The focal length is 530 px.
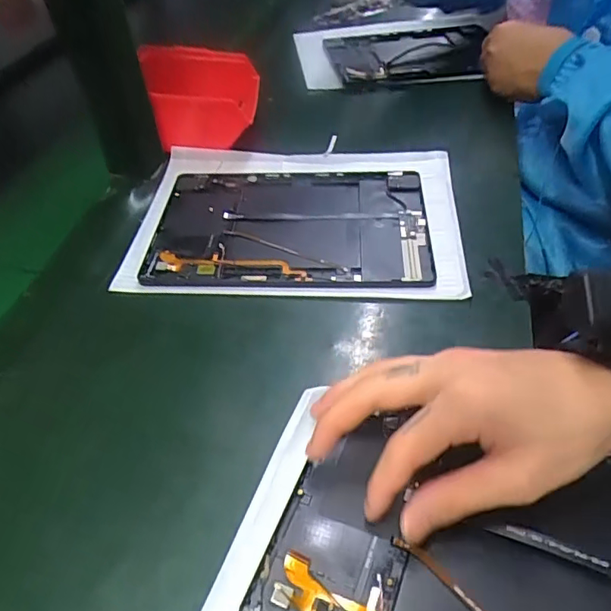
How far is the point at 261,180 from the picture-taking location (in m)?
0.515

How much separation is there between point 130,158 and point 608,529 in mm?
481

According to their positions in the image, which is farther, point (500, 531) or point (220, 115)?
point (220, 115)

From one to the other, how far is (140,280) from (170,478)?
0.174 meters

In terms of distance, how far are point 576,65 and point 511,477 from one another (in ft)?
1.482

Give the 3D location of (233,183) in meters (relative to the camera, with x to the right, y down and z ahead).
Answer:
(-0.069, -0.118, 0.514)

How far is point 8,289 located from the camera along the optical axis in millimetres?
440

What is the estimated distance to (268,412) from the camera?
0.349 m

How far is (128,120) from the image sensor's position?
497mm

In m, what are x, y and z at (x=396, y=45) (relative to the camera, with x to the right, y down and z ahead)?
(0.133, -0.379, 0.772)

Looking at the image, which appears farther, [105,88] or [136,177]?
[136,177]

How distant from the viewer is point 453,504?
0.257 meters

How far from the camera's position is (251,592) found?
0.262 meters

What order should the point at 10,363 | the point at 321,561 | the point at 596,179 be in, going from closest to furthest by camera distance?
the point at 321,561 → the point at 10,363 → the point at 596,179

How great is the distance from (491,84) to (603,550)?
0.519 metres

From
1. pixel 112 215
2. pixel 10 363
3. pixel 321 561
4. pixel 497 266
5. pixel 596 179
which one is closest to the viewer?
pixel 321 561

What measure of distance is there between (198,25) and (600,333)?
49.38 inches

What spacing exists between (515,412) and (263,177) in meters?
0.349

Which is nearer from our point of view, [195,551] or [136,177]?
[195,551]

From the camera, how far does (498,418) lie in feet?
0.815

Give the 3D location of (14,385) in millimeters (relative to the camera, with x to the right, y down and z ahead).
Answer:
(-197, 54, 360)

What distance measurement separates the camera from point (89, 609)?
0.263 meters

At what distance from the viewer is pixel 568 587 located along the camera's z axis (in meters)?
0.261
